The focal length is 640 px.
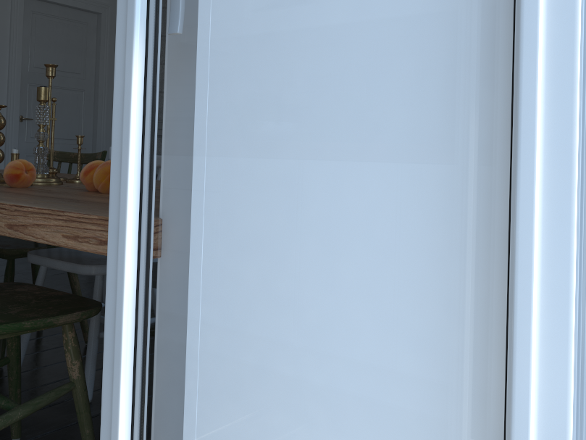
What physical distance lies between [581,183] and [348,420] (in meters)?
16.2

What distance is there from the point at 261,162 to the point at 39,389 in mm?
14266

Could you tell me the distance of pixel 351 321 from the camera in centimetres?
1654

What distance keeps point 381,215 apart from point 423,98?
327 centimetres

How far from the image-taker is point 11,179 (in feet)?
5.65

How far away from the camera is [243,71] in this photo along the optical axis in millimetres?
15901

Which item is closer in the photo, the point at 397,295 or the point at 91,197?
the point at 91,197

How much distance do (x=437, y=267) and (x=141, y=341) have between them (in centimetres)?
1065

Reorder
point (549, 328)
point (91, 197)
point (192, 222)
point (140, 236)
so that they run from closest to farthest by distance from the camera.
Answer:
point (549, 328), point (140, 236), point (91, 197), point (192, 222)

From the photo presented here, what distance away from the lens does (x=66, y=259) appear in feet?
7.31

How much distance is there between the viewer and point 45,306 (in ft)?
5.11

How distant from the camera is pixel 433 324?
16.6 meters

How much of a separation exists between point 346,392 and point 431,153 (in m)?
6.37

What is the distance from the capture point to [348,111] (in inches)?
655

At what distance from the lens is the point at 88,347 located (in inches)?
85.2

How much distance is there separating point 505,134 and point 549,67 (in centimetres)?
1695

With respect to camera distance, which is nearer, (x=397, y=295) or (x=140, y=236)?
(x=140, y=236)

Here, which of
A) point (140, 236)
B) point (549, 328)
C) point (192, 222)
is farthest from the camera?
point (192, 222)

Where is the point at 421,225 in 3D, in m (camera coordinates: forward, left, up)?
(16.83, -3.33, -0.13)

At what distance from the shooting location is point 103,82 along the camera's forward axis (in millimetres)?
6899

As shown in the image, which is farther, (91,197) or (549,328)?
(91,197)

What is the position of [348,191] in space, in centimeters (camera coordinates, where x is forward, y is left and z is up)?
(1680, -146, 75)

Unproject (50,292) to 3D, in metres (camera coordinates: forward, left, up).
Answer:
(1.71, 0.64, -0.19)
